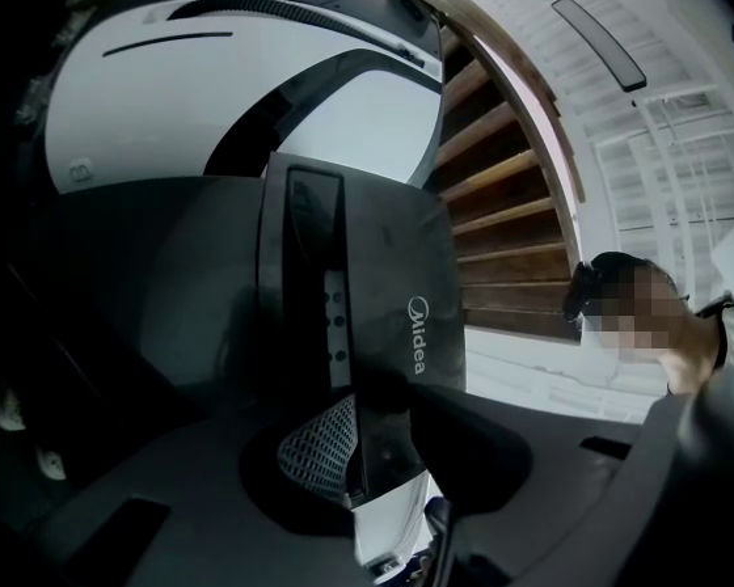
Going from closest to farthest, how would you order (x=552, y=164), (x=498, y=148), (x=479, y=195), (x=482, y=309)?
(x=552, y=164), (x=498, y=148), (x=479, y=195), (x=482, y=309)

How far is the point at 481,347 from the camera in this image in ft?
5.807

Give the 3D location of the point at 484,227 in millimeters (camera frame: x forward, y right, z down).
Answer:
(1373, 927, -527)

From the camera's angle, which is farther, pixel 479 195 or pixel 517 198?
pixel 479 195

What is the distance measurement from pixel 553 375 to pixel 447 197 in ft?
5.480

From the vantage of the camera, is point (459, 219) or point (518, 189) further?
point (459, 219)

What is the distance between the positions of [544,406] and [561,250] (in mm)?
1404

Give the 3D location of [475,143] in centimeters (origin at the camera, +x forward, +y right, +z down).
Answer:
(99.4, 69.4, -99.0)

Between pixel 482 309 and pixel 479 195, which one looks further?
pixel 482 309

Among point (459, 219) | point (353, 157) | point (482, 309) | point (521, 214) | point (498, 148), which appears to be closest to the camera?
point (353, 157)

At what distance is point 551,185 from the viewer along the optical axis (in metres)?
0.725

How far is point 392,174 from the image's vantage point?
1.282ft

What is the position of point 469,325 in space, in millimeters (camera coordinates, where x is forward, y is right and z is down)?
(2065, 1158, 374)

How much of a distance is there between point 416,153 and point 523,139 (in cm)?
98.8

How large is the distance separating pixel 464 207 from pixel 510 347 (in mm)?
1283

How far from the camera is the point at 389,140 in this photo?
1.109 feet

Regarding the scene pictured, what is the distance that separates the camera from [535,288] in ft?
4.184

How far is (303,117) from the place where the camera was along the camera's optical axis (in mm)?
254

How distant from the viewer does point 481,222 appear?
1290 mm

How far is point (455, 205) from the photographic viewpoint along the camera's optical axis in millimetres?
1437

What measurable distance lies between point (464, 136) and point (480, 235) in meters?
0.760

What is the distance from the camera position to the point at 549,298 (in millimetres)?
1168

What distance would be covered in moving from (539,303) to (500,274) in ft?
1.313
